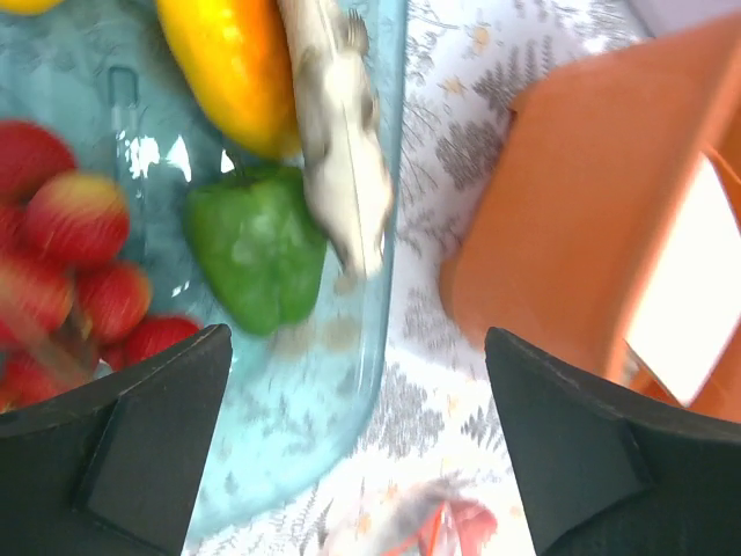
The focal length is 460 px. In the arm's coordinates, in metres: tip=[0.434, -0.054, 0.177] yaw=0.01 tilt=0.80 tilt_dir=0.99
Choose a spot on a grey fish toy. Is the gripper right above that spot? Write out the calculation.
Grey fish toy: pixel (349, 190)
Going straight down, the gripper lands at: (270, 281)
Gap right in the picture: about 0.025 m
Gap up in the picture: about 0.045 m
Picture right, in the arm's axes = (cos(yaw), sin(yaw)) = (cos(0.01), sin(0.01)) = (1.000, 0.010)
Picture up, in the arm's axes = (-sin(yaw), cos(yaw)) = (-0.010, 1.000)
Move = gap right * picture right + gap up * picture up = 0.025 * (1.000, 0.010) + 0.045 * (-0.010, 1.000) = (0.025, 0.045) m
Goal = tip + move = (0.434, -0.054) + (0.025, 0.045) = (0.459, -0.009) m
Length of the move = sqrt(0.025^2 + 0.045^2) = 0.051 m
Lined up (within 0.02 m)? 0.051 >= 0.02, so no
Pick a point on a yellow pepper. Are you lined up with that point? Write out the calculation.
Yellow pepper: pixel (227, 43)
Going straight down, the gripper lands at: (270, 281)
Gap right in the picture: about -0.011 m
Gap up in the picture: about 0.109 m
Picture right, in the arm's axes = (cos(yaw), sin(yaw)) = (cos(0.01), sin(0.01)) = (1.000, 0.010)
Picture up, in the arm's axes = (-sin(yaw), cos(yaw)) = (-0.010, 1.000)
Move = gap right * picture right + gap up * picture up = -0.011 * (1.000, 0.010) + 0.109 * (-0.010, 1.000) = (-0.012, 0.109) m
Goal = tip + move = (0.434, -0.054) + (-0.012, 0.109) = (0.422, 0.055) m
Length of the move = sqrt((-0.012)^2 + 0.109^2) = 0.110 m
Lined up (within 0.02 m)? 0.110 >= 0.02, so no
